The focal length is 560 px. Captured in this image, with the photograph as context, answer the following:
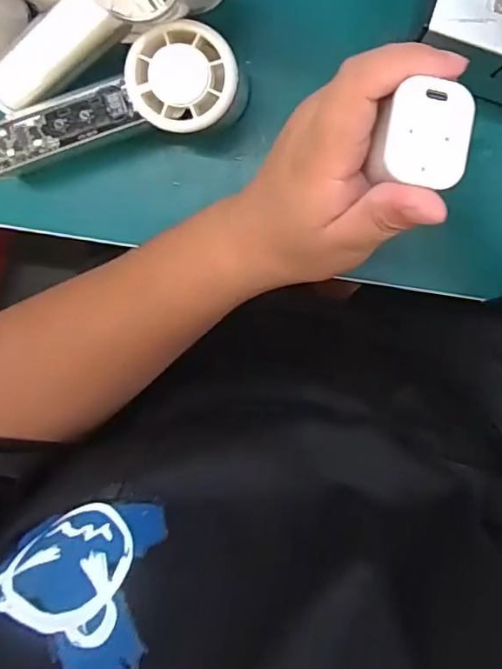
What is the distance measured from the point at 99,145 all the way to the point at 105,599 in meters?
0.22

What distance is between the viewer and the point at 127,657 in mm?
215

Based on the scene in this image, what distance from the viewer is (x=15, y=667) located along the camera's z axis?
20.4cm

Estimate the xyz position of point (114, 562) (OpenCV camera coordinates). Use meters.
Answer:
(-0.045, 0.075, 0.231)

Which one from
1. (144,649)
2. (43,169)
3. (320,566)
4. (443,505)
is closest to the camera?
(144,649)

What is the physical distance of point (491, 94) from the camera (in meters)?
0.30

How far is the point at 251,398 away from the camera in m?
0.36

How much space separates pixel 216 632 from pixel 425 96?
0.656 feet

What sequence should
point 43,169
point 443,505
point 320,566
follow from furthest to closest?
1. point 43,169
2. point 443,505
3. point 320,566

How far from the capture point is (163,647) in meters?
0.22

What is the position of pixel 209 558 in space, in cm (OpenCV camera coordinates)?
(-1.3, 7.8, 24.1)

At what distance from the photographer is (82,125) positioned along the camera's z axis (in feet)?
0.99

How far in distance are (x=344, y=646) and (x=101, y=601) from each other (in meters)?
0.08

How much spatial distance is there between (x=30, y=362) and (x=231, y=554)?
141 mm

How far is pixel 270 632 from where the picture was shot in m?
0.22

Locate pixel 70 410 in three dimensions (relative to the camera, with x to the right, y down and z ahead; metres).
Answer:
(-0.089, 0.032, 0.319)

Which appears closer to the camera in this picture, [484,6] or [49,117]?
[484,6]

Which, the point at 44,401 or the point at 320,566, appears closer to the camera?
the point at 320,566

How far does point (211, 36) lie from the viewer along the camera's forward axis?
26.6cm

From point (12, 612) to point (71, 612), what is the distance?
1.7 cm

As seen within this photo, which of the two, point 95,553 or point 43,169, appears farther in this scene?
point 43,169

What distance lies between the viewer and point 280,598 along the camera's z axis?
232 mm

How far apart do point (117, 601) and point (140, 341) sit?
123mm
